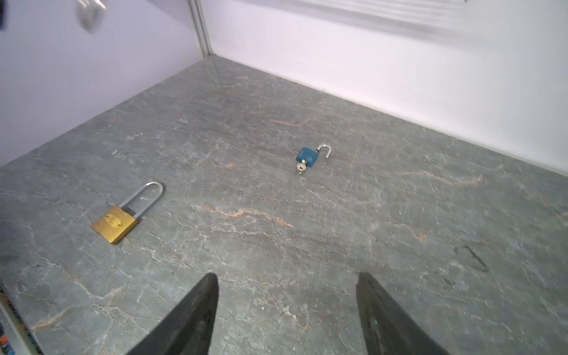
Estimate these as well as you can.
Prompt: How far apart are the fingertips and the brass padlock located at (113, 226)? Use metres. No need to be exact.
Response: 0.38m.

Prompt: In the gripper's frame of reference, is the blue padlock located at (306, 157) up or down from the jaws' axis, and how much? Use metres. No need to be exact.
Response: It's 0.08m down.

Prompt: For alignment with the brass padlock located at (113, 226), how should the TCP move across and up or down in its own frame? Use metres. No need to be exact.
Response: The gripper should go 0.29m left and 0.14m down.

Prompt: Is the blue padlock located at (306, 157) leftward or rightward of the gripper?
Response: For the blue padlock located at (306, 157), it's right.

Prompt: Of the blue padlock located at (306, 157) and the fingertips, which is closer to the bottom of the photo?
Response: The fingertips are closer to the bottom edge than the blue padlock located at (306, 157).

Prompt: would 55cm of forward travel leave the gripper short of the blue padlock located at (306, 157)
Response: No.

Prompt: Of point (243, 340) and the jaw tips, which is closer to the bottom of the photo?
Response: Point (243, 340) is closer to the bottom edge than the jaw tips.

